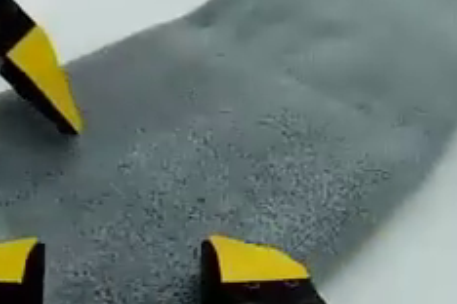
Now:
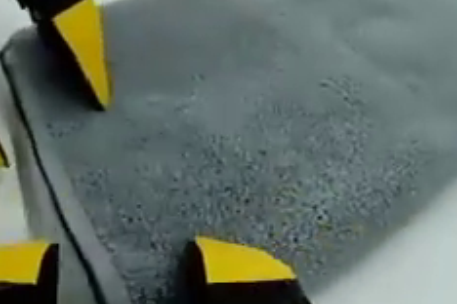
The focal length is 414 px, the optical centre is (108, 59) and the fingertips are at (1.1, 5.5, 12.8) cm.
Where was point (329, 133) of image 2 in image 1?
[269, 170]
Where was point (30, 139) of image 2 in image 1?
out of view
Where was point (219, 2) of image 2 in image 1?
[156, 54]
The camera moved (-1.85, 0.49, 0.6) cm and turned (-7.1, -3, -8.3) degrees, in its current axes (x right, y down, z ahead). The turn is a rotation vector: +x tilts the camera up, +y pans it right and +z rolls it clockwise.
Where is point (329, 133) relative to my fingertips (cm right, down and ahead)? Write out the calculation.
In image 1: (269, 170)
Lens distortion: too large to triangulate
Depth ~ 15.4 cm
Right of the camera ~ 9.2 cm
Down from the camera ~ 3.1 cm
Offset = (right, down, depth) - fingertips = (9.2, 3.1, 15.4) - (1.1, 5.5, 12.8) = (8.1, -2.4, 2.6) cm
Would the fingertips close on that exact spot? no
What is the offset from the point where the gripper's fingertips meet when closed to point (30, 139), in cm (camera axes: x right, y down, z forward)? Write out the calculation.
In image 1: out of view, so can't triangulate
Depth ~ 17.6 cm
Right of the camera = (x - centre x) * depth / focal length = (30 - 108) * 17.6 / 414 = -3.3 cm
Down from the camera = (y - centre y) * depth / focal length = (139 - 59) * 17.6 / 414 = 3.4 cm
Offset = (right, down, depth) - fingertips = (-3.3, 3.4, 17.6) - (1.1, 5.5, 12.8) = (-4.4, -2.1, 4.8) cm
Would the fingertips close on that exact spot? no
